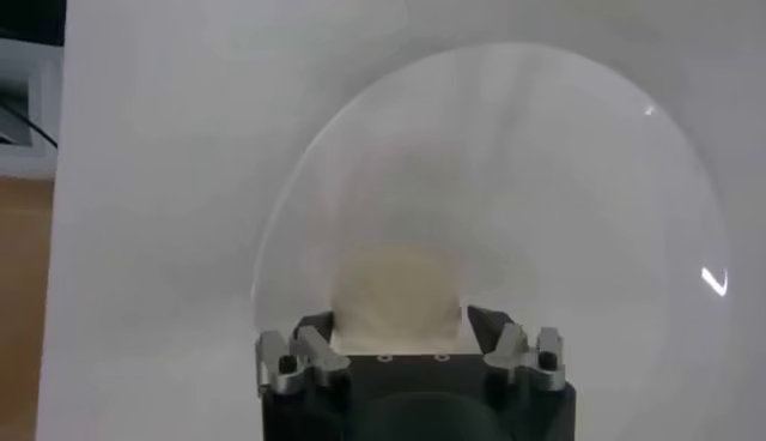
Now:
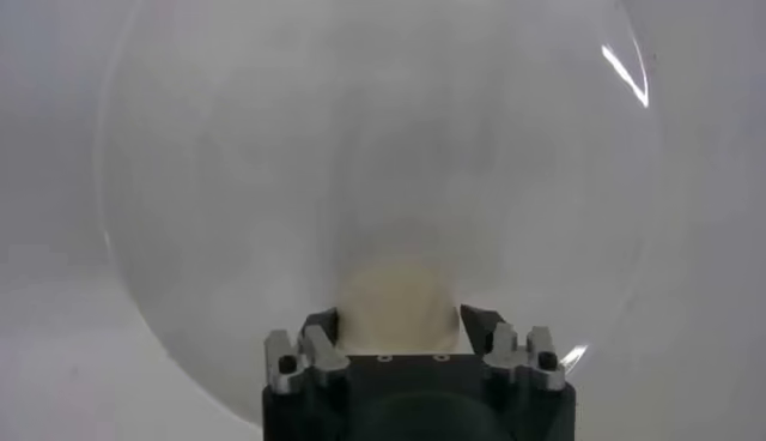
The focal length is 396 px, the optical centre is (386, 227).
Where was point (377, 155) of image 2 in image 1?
[477, 280]
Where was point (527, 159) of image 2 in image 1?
[606, 290]
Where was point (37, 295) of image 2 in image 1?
[176, 385]
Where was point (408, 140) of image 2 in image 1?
[505, 269]
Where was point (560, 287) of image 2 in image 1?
[628, 407]
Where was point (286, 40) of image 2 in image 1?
[414, 180]
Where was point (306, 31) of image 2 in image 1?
[431, 174]
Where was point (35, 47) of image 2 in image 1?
[210, 177]
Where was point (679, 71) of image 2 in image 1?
[744, 217]
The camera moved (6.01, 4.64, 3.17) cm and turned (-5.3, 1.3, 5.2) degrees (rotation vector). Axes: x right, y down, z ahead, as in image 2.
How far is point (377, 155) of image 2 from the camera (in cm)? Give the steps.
In image 1: (477, 280)
Lens distortion: small
Without the rotation = (477, 280) rotated by (5.3, -1.3, -5.2) degrees = (470, 235)
Shift in x = 470 − 377 = 93 px
Pixels from centre = 470 − 386 = 84 px
Depth = (focal length × move right − pixels from centre × move ahead) / shift = (396 × 6.01 − 84 × 3.17) / 93 = (2379.96 − 266.28) / 93 = 2113.68 / 93 = 22.7 cm
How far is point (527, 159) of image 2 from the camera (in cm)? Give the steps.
In image 1: (606, 290)
Lens distortion: small
Without the rotation = (606, 290) rotated by (5.3, -1.3, -5.2) degrees = (596, 233)
Shift in y = 233 − 159 = 74 px
Pixels from centre = 233 − 227 = 6 px
Depth = (focal length × move down − pixels from centre × move ahead) / shift = (396 × 4.64 − 6 × 3.17) / 74 = (1837.44 − 19.02) / 74 = 1818.42 / 74 = 24.6 cm
